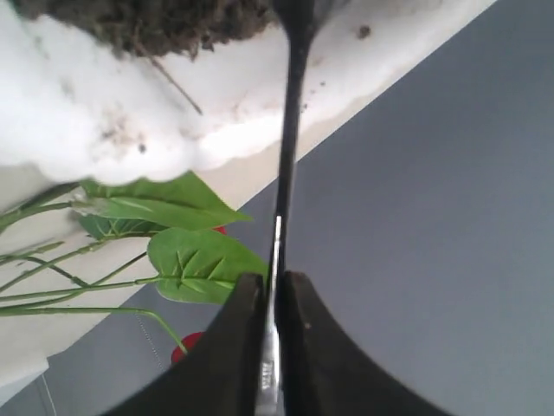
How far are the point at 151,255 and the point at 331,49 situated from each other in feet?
0.717

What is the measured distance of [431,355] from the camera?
655 mm

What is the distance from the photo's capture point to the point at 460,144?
1.936ft

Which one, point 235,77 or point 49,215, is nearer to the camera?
point 235,77

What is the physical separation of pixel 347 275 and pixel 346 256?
3.1 cm

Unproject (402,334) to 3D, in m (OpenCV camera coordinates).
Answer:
(0.198, 0.227, 0.675)

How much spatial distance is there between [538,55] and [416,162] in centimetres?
19.5

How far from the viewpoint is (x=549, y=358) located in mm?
573

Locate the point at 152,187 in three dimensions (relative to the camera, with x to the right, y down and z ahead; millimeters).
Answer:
(-63, -1, 218)

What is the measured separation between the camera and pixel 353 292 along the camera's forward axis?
0.709 m

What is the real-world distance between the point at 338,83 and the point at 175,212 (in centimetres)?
12.6

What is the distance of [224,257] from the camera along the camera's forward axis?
0.952ft

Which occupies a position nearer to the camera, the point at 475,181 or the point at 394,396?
the point at 394,396

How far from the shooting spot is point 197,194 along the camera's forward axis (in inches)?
7.98

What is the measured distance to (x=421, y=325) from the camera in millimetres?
657

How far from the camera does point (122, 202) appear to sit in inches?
9.12

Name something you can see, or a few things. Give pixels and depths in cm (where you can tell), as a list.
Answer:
- spoon (278, 243)
- white scalloped pot (130, 130): 9.7 cm
